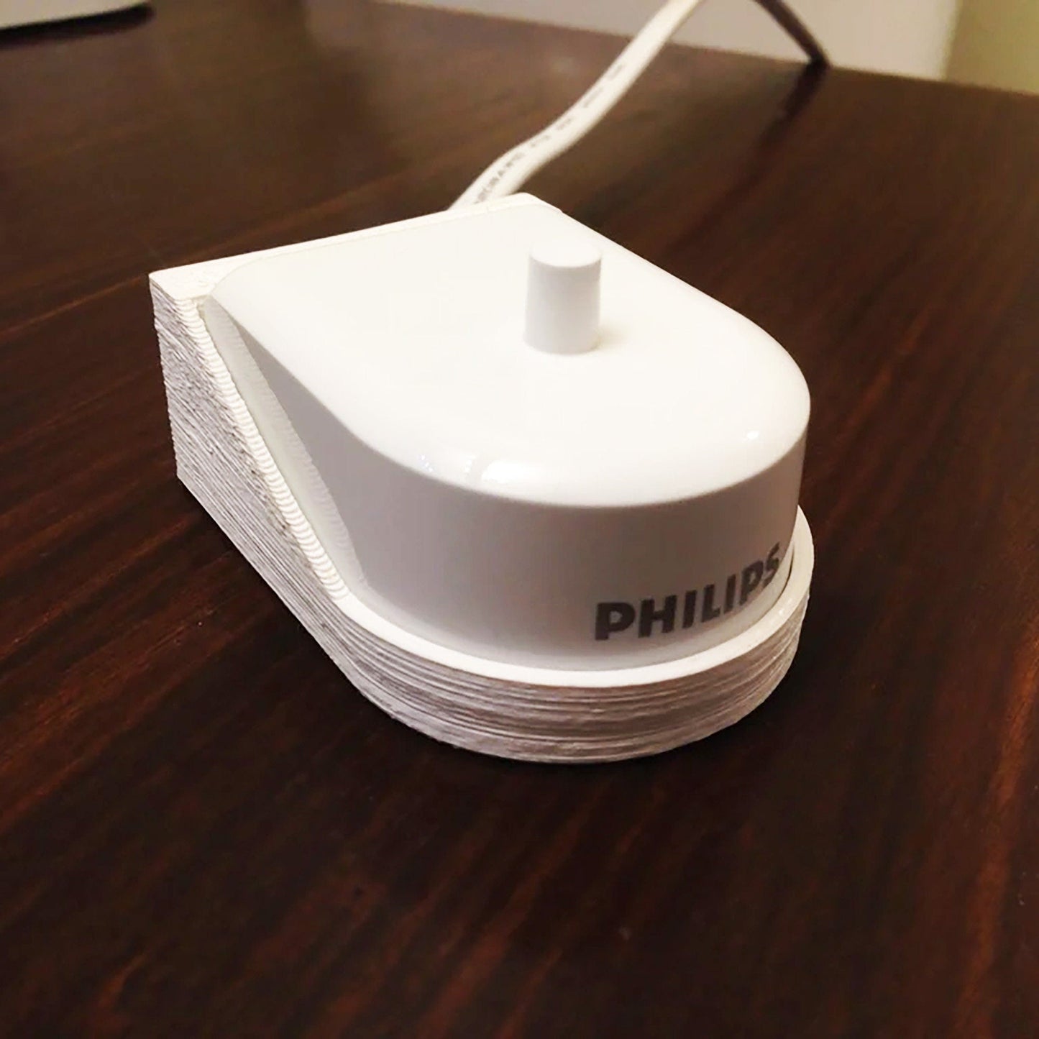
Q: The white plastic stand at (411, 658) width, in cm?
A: 5.0
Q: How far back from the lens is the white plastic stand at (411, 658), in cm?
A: 18.7
